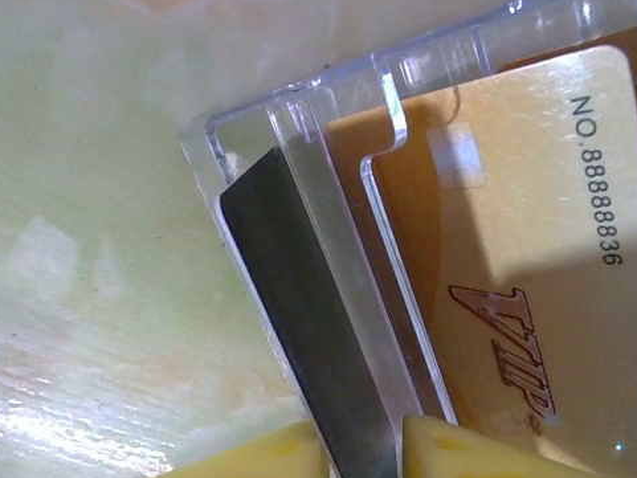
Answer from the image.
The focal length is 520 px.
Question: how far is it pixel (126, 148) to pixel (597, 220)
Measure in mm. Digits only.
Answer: 94

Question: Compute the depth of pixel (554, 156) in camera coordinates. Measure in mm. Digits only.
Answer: 68

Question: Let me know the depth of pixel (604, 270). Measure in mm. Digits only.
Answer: 70

